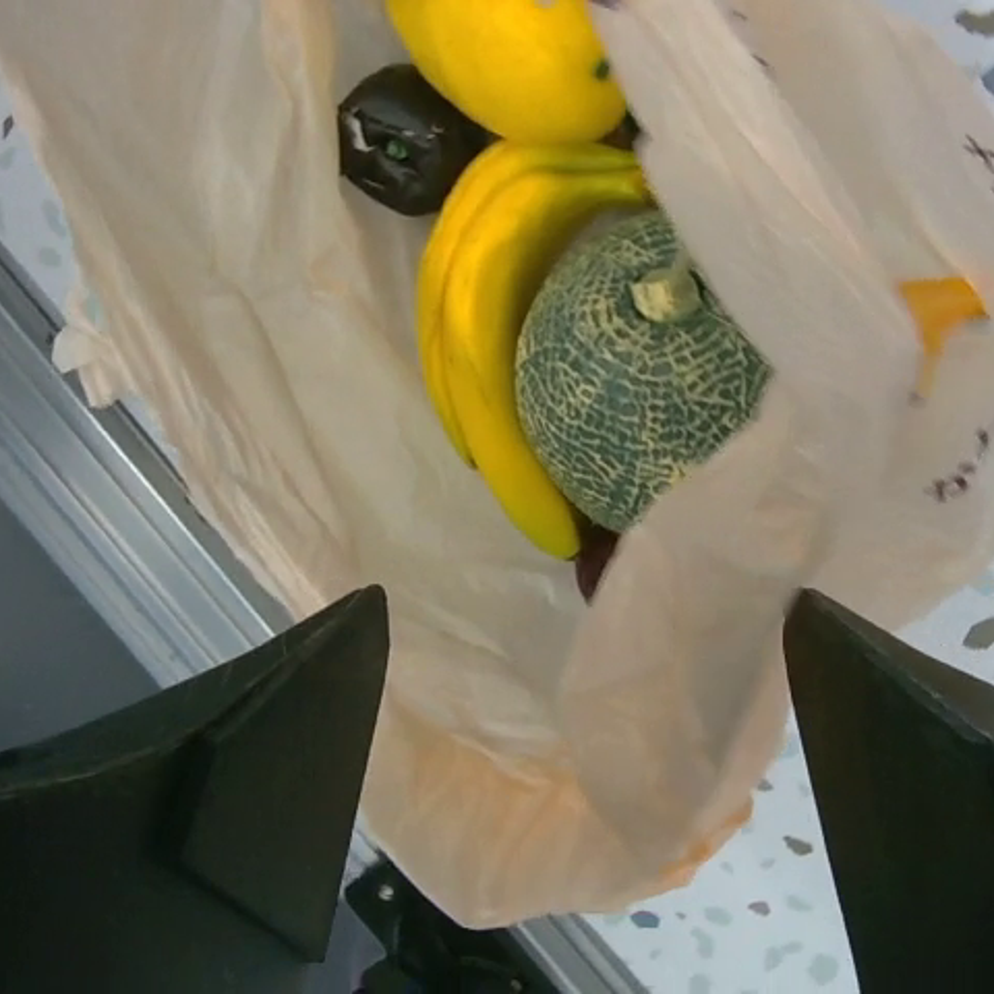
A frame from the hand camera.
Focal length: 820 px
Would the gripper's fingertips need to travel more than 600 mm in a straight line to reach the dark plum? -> No.
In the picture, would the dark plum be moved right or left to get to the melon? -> right
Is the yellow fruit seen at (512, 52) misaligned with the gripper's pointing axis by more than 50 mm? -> No.
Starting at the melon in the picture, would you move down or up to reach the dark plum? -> up
